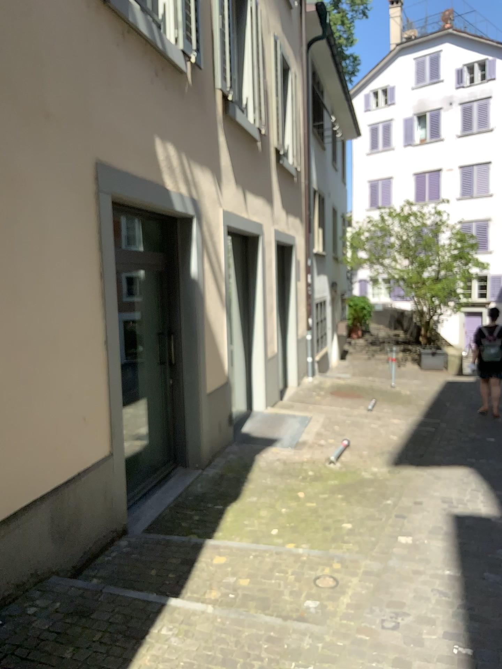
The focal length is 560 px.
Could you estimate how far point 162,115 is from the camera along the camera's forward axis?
4.66 metres

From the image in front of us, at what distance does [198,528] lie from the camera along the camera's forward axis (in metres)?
4.10

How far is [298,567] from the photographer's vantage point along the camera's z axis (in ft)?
11.0

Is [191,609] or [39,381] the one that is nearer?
[191,609]

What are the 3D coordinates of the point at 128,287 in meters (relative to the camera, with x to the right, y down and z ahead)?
(-1.05, -0.38, 4.77)

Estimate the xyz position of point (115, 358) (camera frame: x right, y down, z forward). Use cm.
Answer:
(-95, 18, 392)

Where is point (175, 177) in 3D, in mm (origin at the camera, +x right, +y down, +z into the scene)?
(-671, -1353, 4922)

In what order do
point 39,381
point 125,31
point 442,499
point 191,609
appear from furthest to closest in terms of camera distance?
1. point 442,499
2. point 125,31
3. point 39,381
4. point 191,609

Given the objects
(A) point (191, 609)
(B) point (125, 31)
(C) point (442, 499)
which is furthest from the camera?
(C) point (442, 499)

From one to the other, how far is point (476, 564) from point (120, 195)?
10.9 ft

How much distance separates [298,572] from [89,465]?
1425mm

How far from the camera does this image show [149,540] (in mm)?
3861

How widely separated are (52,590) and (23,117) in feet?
8.05

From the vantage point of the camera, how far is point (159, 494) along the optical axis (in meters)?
4.86

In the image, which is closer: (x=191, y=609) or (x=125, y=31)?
(x=191, y=609)

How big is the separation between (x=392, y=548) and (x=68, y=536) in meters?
2.00

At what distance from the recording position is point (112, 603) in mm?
2828

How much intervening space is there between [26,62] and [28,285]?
3.80ft

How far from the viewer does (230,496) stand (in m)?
4.82

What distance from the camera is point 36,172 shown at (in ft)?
9.90

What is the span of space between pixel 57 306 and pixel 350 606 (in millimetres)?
2274

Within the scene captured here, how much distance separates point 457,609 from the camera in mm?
2863
